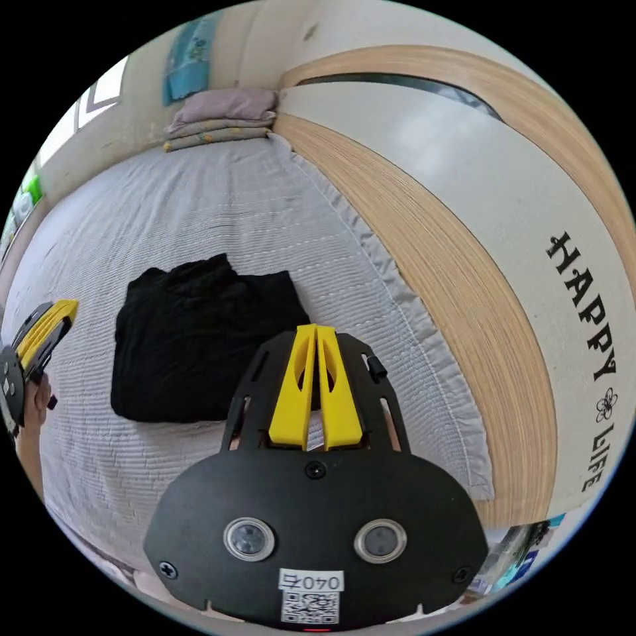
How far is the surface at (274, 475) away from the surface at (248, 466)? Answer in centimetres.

0.8 cm.

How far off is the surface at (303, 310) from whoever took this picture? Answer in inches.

10.6 in.

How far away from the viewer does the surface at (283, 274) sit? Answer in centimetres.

28.3 cm.

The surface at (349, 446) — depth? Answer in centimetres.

5.7 cm.

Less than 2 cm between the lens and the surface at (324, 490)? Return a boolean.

False

